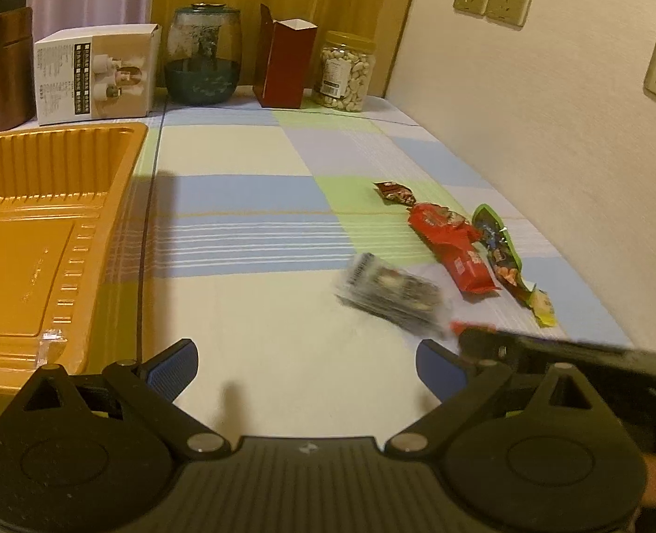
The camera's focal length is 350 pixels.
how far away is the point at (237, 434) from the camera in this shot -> 162 millimetres.
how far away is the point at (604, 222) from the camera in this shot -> 320 millimetres.
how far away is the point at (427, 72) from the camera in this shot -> 579 millimetres.
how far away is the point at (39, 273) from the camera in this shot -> 195 millimetres.
